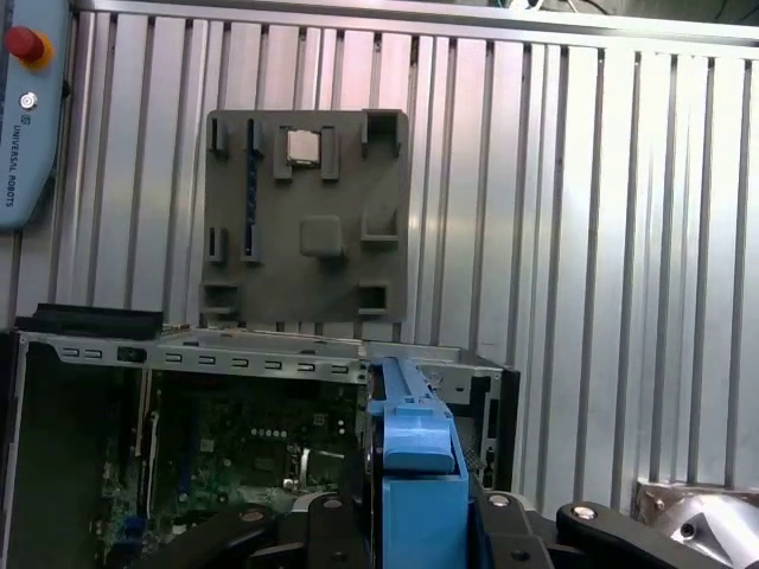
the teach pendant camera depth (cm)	45.2
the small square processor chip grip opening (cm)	3.2
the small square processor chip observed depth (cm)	47.2
